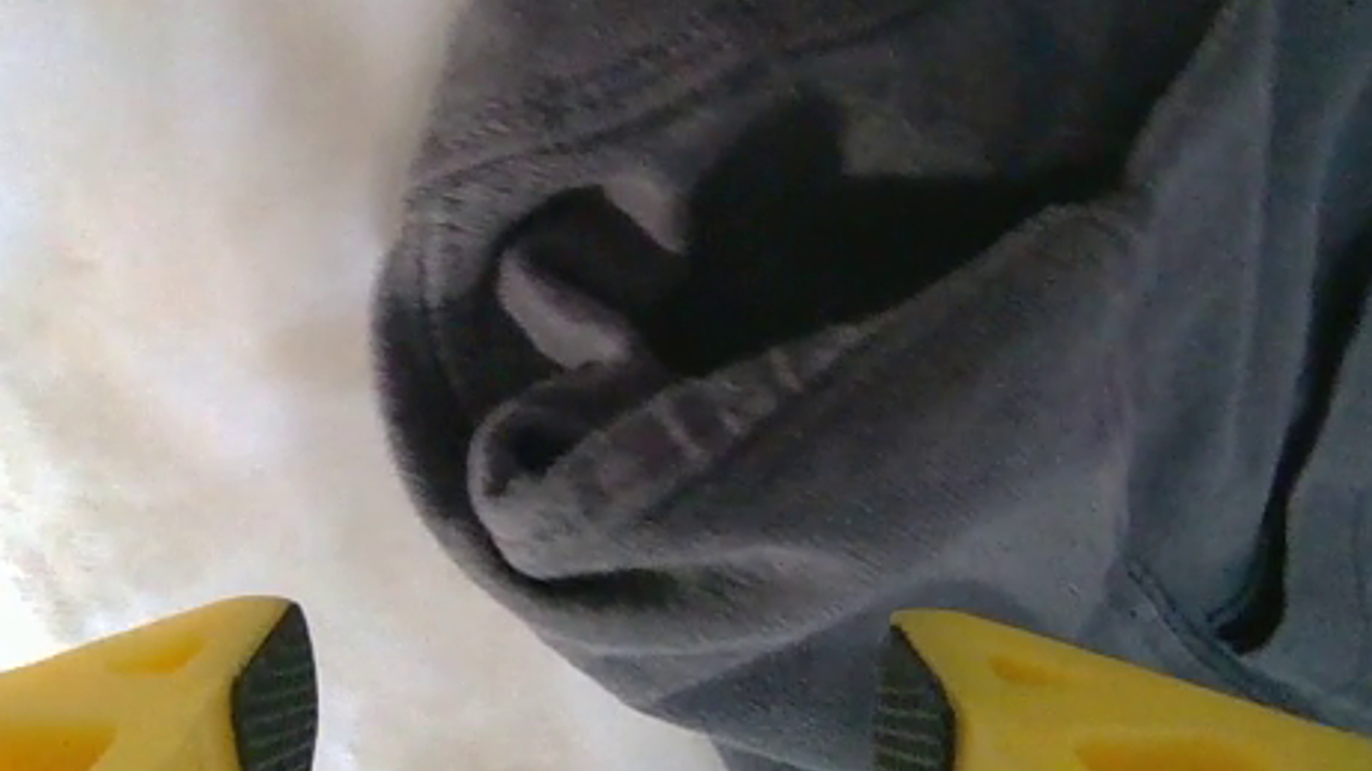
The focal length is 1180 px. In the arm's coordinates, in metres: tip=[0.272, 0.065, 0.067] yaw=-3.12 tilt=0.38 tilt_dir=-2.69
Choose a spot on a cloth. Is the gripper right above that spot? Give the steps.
Cloth: pixel (1052, 352)
Where the gripper would land: (537, 561)
Error right in the picture ≈ 0.052 m
Error up in the picture ≈ 0.015 m
Picture right, in the arm's axes = (cos(yaw), sin(yaw)) = (cos(-3.12), sin(-3.12)) = (-1.000, -0.022)
Picture up, in the arm's axes = (-sin(yaw), cos(yaw)) = (0.022, -1.000)
Move = error right * picture right + error up * picture up = 0.052 * (-1.000, -0.022) + 0.015 * (0.022, -1.000) = (-0.052, -0.016) m
Target = tip + move = (0.272, 0.065) + (-0.052, -0.016) = (0.220, 0.049) m
Distance to move = sqrt((-0.052)^2 + (-0.016)^2) = 0.054 m
Lined up (within 0.02 m)? 0.054 >= 0.02, so no
